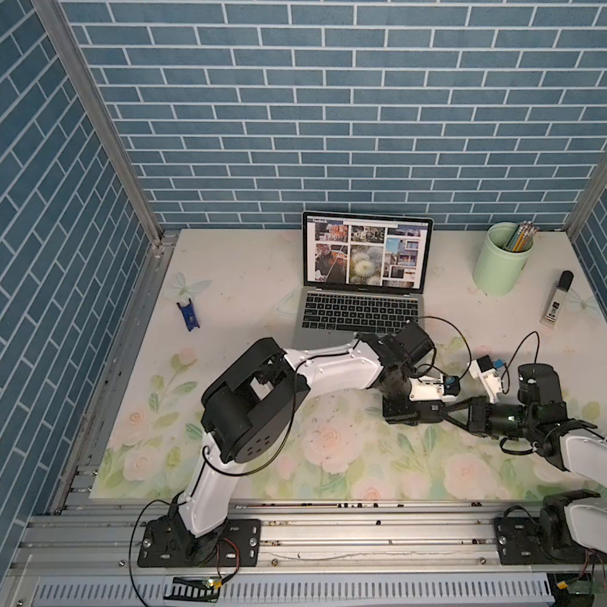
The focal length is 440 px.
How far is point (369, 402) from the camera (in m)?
0.923
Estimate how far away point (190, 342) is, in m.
1.012
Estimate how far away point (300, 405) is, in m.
0.515
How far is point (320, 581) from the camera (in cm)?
71.8
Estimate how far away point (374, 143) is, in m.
1.050
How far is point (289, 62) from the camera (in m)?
0.900
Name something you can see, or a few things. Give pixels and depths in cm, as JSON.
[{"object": "bundle of coloured pencils", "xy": [521, 239], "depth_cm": 100.5}, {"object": "mint green pencil cup", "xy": [498, 271], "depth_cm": 105.5}, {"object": "aluminium base rail", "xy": [325, 536], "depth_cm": 76.8}]
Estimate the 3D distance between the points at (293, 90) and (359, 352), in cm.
60.7
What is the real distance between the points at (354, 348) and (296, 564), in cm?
40.6
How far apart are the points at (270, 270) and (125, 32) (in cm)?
59.8
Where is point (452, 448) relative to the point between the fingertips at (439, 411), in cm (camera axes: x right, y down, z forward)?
2.8, 7.6, 1.0
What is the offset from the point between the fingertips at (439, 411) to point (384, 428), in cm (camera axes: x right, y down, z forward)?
-10.5, 4.4, 3.3
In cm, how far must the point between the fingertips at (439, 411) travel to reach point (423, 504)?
17.2
